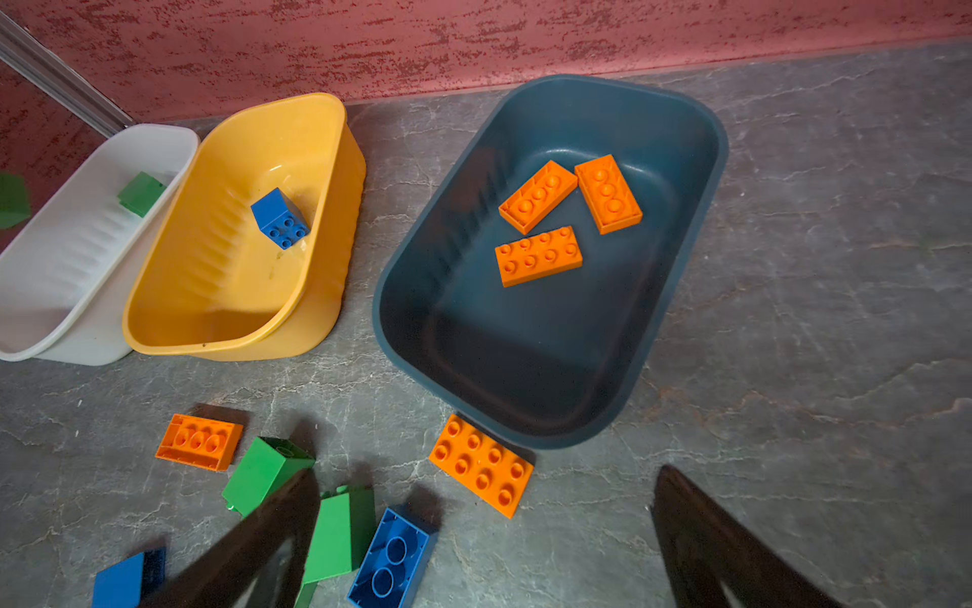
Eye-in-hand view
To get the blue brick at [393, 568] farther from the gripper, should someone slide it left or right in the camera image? left
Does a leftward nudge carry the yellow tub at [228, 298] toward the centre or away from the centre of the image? away from the centre
